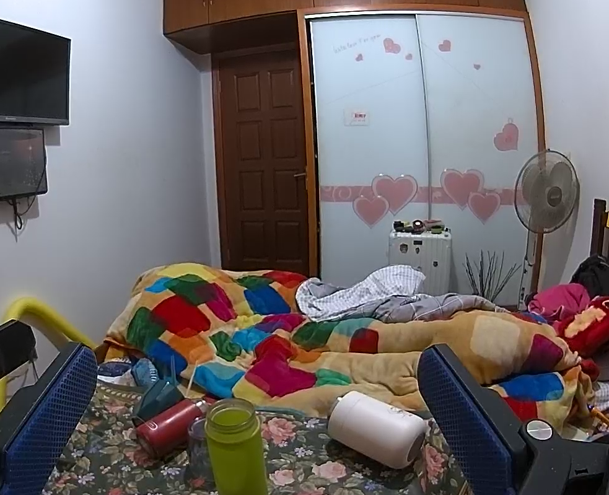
How far away from the viewer does the frosted wardrobe doors near (420, 129) sit?
2.25 metres
Could you work out the distance between the frosted wardrobe doors near (420, 129) and the white standing fan near (546, 194)?
0.90 metres
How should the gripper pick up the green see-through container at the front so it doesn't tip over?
Grip its sides gently, keeping it upright.
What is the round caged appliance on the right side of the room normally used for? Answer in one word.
Cooling
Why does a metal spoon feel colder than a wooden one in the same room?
Metal conducts heat away from your hand faster than wood does.
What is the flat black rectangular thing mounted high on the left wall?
It is a flat-screen television.
How far back from the lens is the white standing fan near (546, 194)?
1.66 metres
